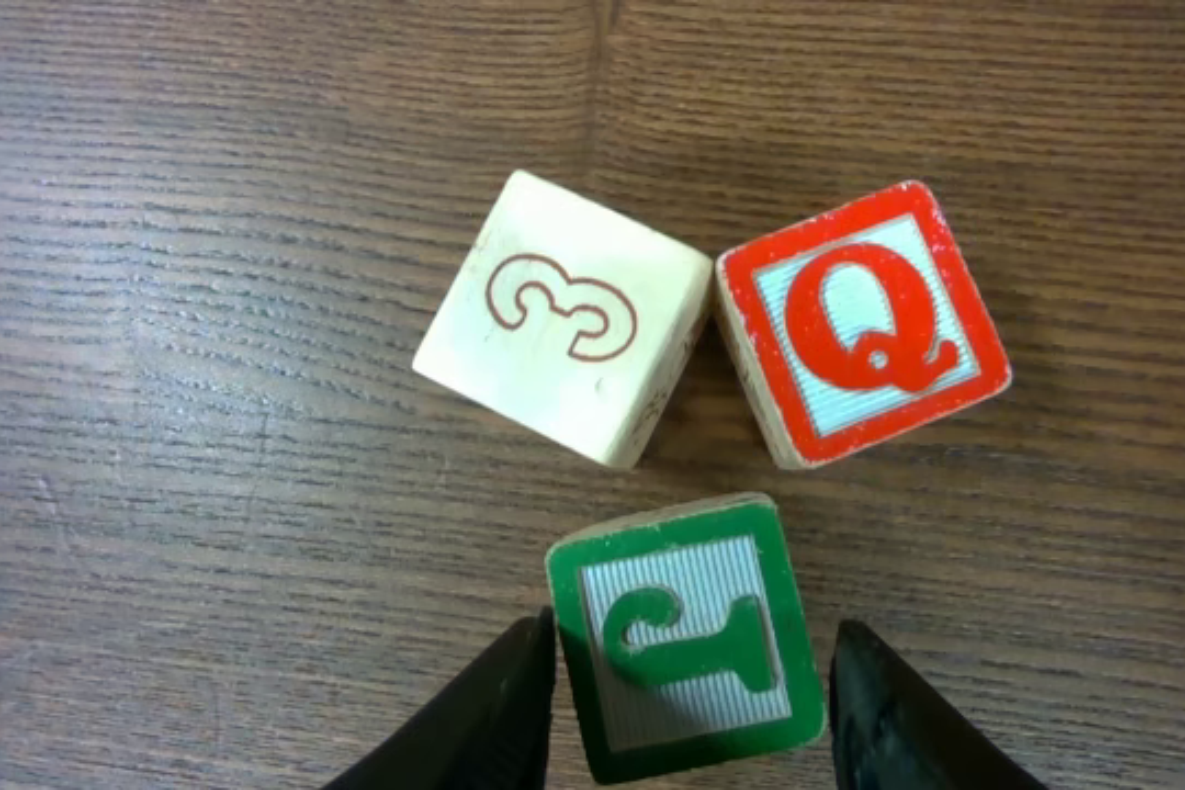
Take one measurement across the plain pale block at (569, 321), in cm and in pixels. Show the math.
Physical size ≈ 3.0 cm
Opposite edges: (519, 422), (622, 216)
Apparent size = √((622 − 519)² + (422 − 216)²) = 230 px
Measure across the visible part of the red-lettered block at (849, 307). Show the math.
Physical size ≈ 2.9 cm
Opposite edges: (814, 219), (900, 433)
Apparent size = √((900 − 814)² + (433 − 219)²) = 231 px
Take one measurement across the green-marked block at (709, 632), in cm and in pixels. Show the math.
Physical size ≈ 2.9 cm
Opposite edges: (566, 663), (802, 612)
Apparent size = √((802 − 566)² + (663 − 612)²) = 241 px
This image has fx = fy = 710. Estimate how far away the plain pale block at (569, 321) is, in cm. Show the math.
Depth = focal length × physical size / apparent size = 710 × 3.0 / 230 = 9.3 cm
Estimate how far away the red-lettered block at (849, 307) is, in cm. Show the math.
Depth = focal length × physical size / apparent size = 710 × 2.9 / 231 = 8.9 cm
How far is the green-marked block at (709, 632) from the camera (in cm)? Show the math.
Depth = focal length × physical size / apparent size = 710 × 2.9 / 241 = 8.5 cm
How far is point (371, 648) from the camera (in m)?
0.12
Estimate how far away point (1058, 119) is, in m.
0.12
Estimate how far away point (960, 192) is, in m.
0.12
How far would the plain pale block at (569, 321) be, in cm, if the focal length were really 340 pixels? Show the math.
Depth = focal length × physical size / apparent size = 340 × 3.0 / 230 = 4.4 cm
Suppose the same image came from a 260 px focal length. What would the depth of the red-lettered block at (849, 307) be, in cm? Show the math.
Depth = focal length × physical size / apparent size = 260 × 2.9 / 231 = 3.3 cm
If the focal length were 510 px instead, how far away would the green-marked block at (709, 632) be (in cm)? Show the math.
Depth = focal length × physical size / apparent size = 510 × 2.9 / 241 = 6.1 cm
